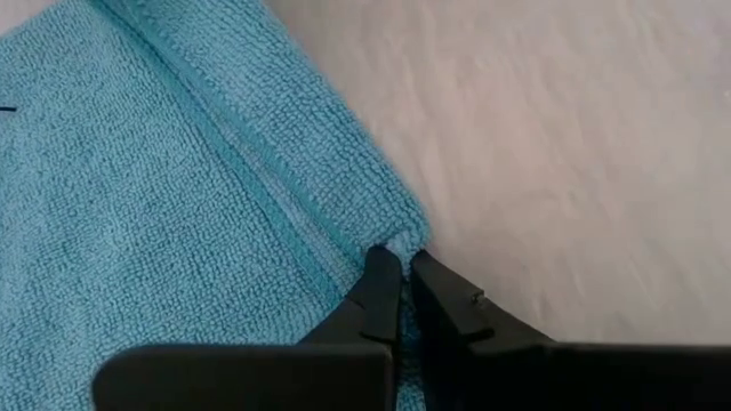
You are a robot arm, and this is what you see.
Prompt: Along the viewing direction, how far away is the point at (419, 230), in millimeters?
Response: It's 103 millimeters away.

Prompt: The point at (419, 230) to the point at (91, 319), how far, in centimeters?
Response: Around 10.9 centimeters, point to point.

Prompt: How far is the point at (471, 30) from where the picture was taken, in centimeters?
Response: 11.0 centimeters from the camera.

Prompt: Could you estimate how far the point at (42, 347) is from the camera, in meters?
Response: Close to 0.119 meters.

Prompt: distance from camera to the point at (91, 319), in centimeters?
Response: It's about 11.8 centimeters away.

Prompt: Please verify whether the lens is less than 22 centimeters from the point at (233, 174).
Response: yes

